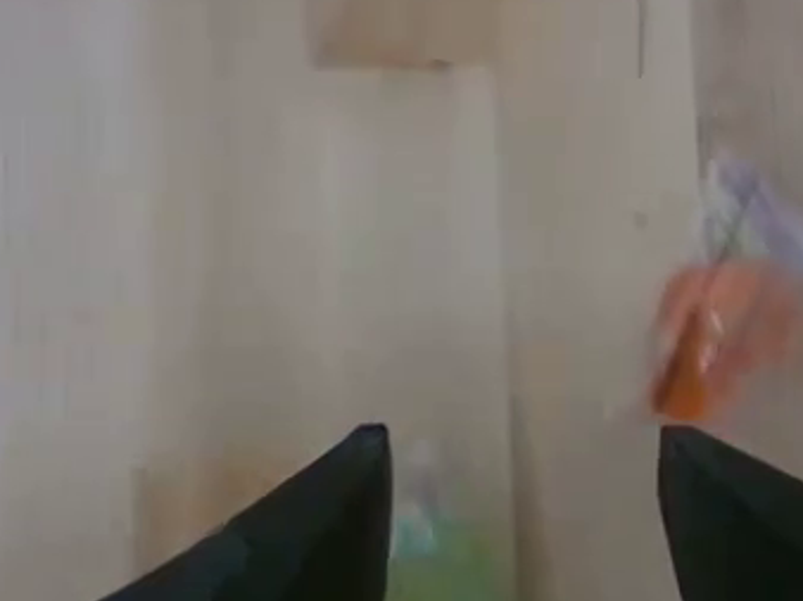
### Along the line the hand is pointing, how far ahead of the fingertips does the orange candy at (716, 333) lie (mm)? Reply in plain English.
The fingertips would draw level with the orange candy at (716, 333) after a forward move of 55 millimeters.

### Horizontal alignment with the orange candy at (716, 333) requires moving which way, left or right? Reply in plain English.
To center on the orange candy at (716, 333), the arm must translate right.

